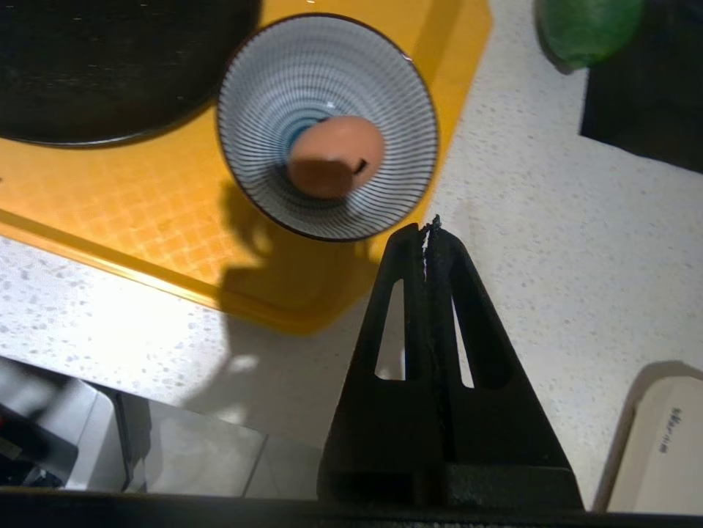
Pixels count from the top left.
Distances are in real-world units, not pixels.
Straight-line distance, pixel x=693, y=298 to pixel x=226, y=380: 39.8 centimetres.
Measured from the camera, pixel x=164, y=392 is 27.6 centimetres away.
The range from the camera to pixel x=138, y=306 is 27.2 centimetres.
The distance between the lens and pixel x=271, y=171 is 26.4 centimetres.
